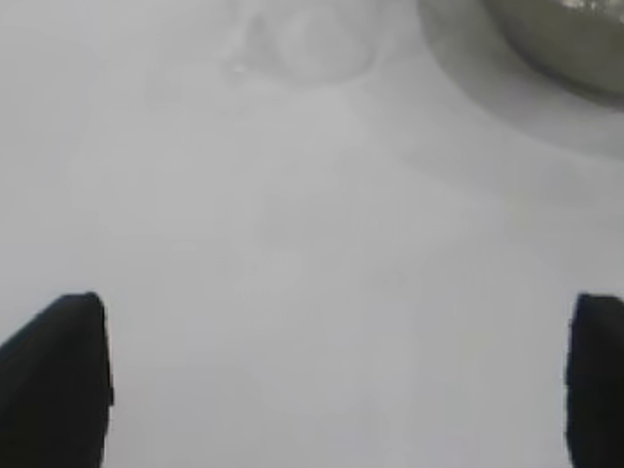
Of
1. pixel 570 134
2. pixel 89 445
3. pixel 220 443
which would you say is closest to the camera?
pixel 89 445

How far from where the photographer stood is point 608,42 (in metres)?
0.415

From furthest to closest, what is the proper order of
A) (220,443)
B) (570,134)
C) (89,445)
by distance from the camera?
(570,134), (220,443), (89,445)

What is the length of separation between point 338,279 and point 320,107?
0.099 m

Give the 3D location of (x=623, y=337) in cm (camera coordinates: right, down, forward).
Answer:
(3.6, 1.2, 10.7)

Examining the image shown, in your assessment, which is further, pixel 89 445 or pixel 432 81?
pixel 432 81

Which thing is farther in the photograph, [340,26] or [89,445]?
[340,26]

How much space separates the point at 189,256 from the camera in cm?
43.3

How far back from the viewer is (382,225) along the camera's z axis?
440 mm

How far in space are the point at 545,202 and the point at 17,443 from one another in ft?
1.253

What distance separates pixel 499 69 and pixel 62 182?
23.2 centimetres

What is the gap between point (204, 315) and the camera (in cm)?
41.8

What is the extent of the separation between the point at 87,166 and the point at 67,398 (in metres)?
0.363

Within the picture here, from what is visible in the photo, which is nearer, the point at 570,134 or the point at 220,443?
the point at 220,443

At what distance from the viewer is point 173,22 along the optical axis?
505 mm

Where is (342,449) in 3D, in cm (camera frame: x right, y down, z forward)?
(1.3, 8.7, 38.9)

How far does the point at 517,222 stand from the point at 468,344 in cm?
6.9

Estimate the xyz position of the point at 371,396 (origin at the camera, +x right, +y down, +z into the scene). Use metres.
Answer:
(0.025, 0.068, 0.399)

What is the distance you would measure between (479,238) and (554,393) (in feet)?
0.258

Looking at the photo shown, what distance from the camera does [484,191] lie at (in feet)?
1.476

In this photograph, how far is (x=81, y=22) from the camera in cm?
50.6

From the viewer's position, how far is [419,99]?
475mm

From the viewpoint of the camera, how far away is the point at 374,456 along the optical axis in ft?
1.269
